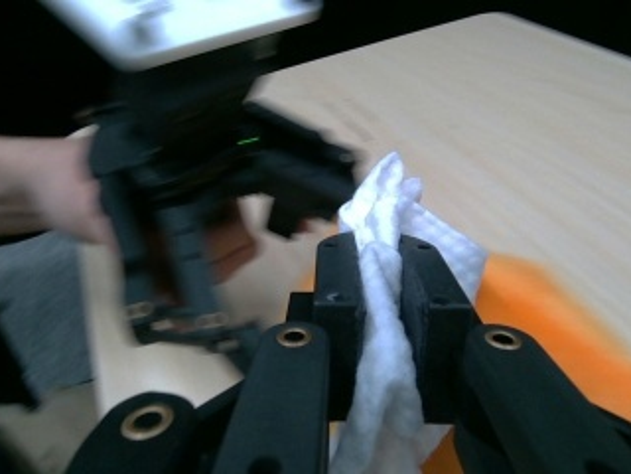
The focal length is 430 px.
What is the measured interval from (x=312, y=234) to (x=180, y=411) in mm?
265

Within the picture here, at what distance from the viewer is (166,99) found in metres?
0.140

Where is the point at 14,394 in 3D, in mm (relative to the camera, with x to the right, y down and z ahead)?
(-270, 141, 393)

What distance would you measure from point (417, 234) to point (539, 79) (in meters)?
0.440

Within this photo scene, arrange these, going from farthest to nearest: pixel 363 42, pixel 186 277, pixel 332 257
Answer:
pixel 363 42 → pixel 186 277 → pixel 332 257

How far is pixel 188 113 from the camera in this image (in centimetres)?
14.8

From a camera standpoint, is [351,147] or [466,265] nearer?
[466,265]

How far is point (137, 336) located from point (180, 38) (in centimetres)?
9.1

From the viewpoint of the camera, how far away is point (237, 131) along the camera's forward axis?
17.7 centimetres

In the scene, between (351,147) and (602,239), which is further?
(351,147)

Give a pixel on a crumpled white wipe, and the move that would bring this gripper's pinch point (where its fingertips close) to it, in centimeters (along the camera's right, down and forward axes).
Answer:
(387, 210), offset (0.6, -1.4, 0.0)

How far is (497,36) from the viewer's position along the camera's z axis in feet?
1.825

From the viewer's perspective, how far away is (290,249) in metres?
0.310

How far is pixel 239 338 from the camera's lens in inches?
5.28

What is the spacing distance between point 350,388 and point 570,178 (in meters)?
0.337

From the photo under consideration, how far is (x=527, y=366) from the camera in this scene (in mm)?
59

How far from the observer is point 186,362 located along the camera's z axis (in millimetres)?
252

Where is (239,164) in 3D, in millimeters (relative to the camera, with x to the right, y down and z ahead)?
(-31, -30, 178)
